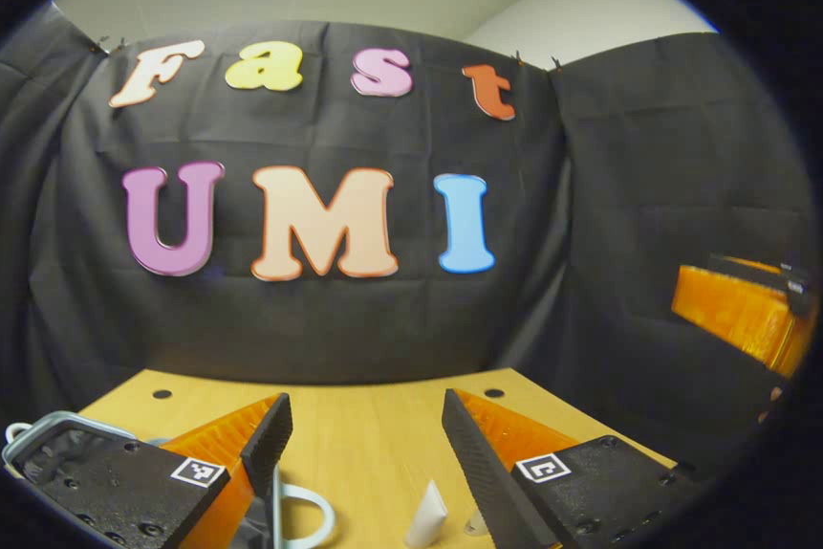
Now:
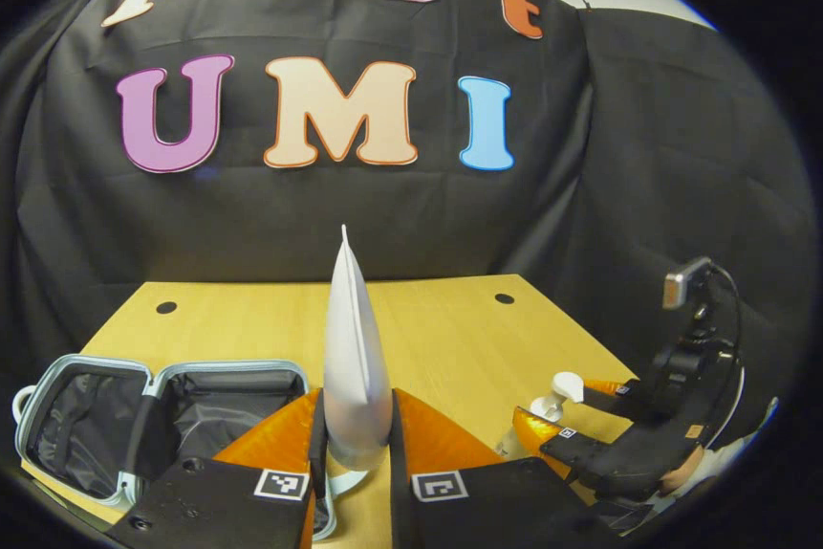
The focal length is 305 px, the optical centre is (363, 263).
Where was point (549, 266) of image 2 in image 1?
[544, 358]
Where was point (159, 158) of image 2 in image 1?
[160, 260]
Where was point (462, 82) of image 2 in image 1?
[437, 183]
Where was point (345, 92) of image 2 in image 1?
[326, 203]
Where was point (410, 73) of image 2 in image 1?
[387, 179]
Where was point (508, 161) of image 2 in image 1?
[488, 260]
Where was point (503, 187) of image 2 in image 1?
[486, 286]
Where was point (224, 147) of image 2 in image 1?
[217, 256]
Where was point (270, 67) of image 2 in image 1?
[257, 177]
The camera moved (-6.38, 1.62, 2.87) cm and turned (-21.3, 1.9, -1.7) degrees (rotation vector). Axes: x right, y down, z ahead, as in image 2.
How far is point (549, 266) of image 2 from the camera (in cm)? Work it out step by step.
Same point in image 1: (544, 358)
Lens distortion: too large to triangulate
Depth by eye ≈ 83.2 cm
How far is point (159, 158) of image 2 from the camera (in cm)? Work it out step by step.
Same point in image 1: (160, 260)
Lens distortion: too large to triangulate
Depth by eye ≈ 56.3 cm
